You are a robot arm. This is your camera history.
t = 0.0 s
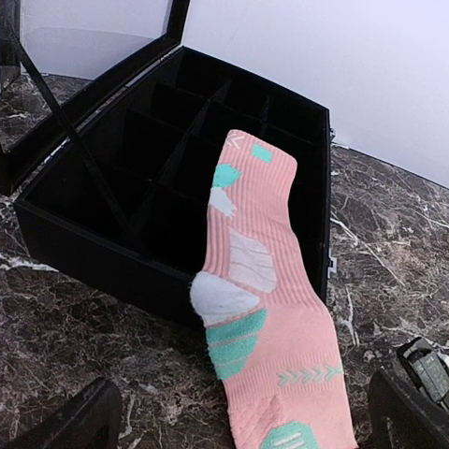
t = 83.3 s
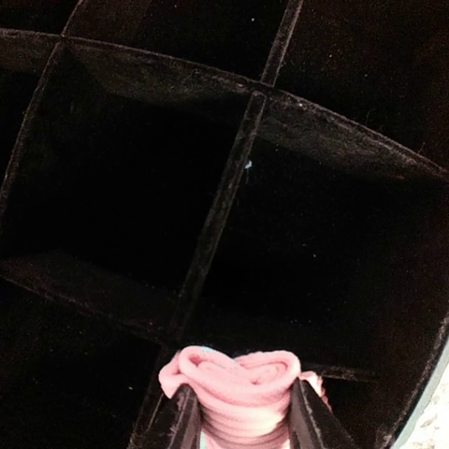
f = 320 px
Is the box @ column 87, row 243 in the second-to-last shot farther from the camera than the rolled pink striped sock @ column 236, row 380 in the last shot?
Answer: Yep.
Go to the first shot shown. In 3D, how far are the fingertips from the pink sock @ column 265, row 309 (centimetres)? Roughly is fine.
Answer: 11 centimeters.
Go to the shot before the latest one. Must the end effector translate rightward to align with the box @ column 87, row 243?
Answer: Nope.
